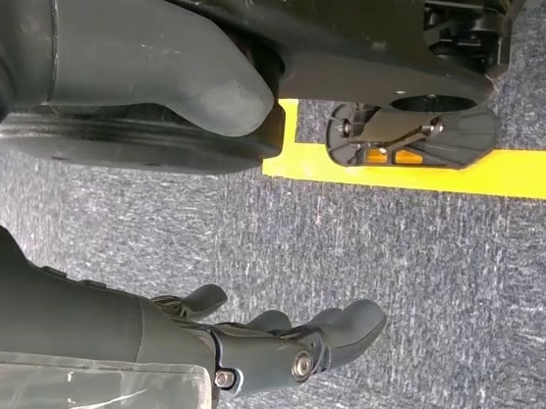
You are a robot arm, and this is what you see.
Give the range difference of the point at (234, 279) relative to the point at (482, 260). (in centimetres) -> 28.5
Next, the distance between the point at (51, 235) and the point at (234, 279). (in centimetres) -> 78.3
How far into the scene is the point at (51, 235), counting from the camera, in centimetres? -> 141.3
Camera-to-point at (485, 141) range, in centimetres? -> 69.8
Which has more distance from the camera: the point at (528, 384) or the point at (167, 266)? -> point at (167, 266)
